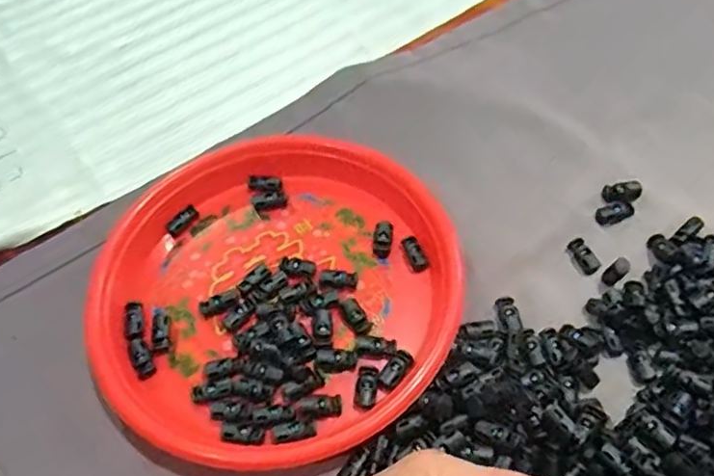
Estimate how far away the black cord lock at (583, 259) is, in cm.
44.8
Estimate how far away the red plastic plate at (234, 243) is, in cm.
43.4
